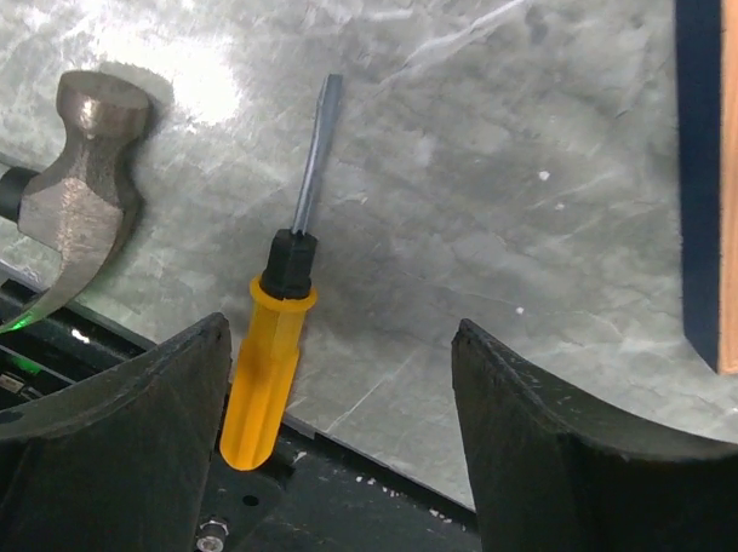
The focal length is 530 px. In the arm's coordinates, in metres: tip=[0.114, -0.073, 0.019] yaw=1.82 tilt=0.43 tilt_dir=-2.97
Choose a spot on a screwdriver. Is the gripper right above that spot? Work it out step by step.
Screwdriver: pixel (282, 292)
Where the gripper would land: (341, 297)
Offset right in the picture ≈ -0.016 m
Offset up in the picture ≈ 0.009 m
Picture right, in the arm's axes = (cos(yaw), sin(yaw)) = (cos(1.82), sin(1.82)) = (-0.247, 0.969)
Picture up, in the arm's axes = (-sin(yaw), cos(yaw)) = (-0.969, -0.247)
Move = offset right × picture right + offset up × picture up = -0.016 × (-0.247, 0.969) + 0.009 × (-0.969, -0.247) = (-0.005, -0.018) m
New position = tip + move = (0.114, -0.073) + (-0.005, -0.018) = (0.109, -0.091) m
Distance to move = √((-0.005)² + (-0.018)²) = 0.019 m
Lined up (within 0.02 m)? 0.019 < 0.02, so yes
